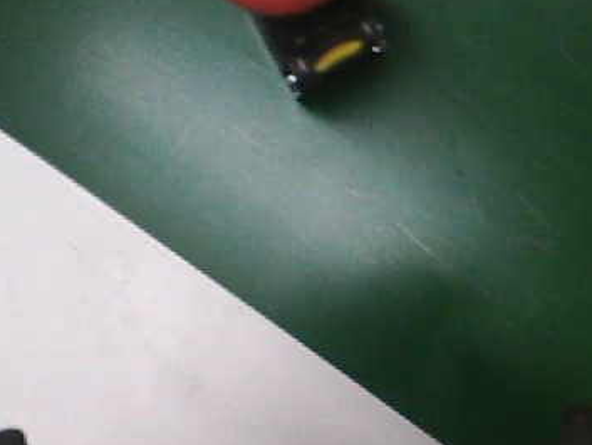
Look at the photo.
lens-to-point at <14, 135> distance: 0.251 metres
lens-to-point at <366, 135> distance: 0.237 metres
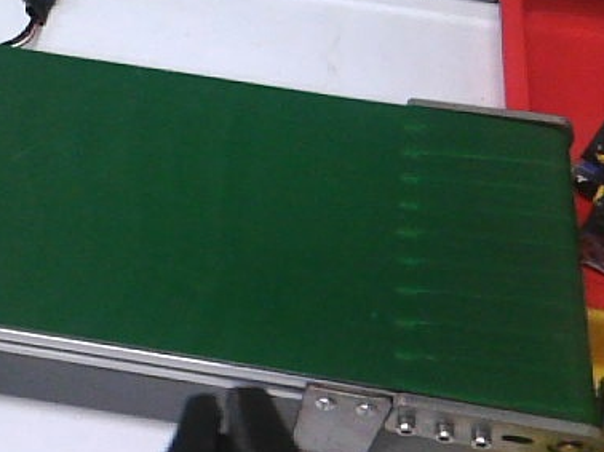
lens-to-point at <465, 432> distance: 0.309 metres
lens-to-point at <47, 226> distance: 0.323 metres
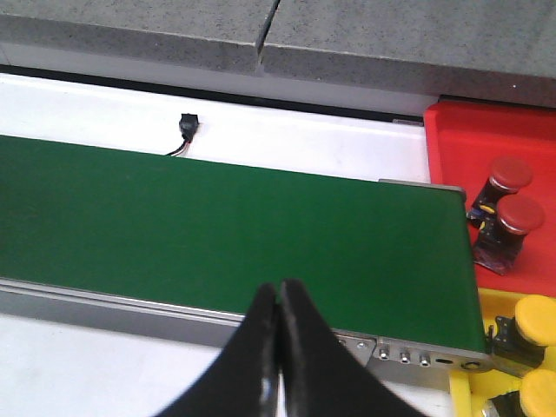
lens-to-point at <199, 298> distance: 0.321 metres
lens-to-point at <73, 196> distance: 0.381 metres
